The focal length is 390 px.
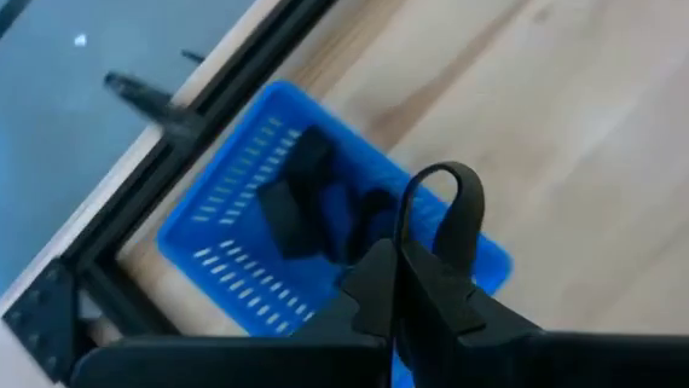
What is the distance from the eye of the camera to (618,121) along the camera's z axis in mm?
220

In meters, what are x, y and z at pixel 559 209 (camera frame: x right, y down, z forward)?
(0.128, 0.009, 0.226)

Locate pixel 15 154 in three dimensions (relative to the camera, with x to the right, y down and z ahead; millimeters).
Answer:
(-973, -118, 1193)

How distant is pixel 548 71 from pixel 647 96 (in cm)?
5.7

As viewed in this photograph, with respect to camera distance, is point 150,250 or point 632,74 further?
point 150,250

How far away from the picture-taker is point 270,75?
26.5 cm

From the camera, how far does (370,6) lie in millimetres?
253

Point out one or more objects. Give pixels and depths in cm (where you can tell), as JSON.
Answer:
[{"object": "black metal frame rail", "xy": [216, 85], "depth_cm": 25.6}, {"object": "light wooden table", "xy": [602, 128], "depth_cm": 22.2}, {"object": "blue rectangular plastic mesh basket", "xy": [221, 260]}]

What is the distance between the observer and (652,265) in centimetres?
21.5

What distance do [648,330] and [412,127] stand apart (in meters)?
0.18

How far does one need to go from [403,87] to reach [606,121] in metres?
0.12

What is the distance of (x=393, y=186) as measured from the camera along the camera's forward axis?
0.22 m

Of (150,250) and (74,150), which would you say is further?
(74,150)

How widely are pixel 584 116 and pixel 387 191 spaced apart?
0.13 m

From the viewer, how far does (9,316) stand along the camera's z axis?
0.28 m

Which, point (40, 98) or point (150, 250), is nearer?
point (150, 250)

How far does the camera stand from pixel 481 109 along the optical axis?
23.7 cm

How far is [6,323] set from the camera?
0.903 ft
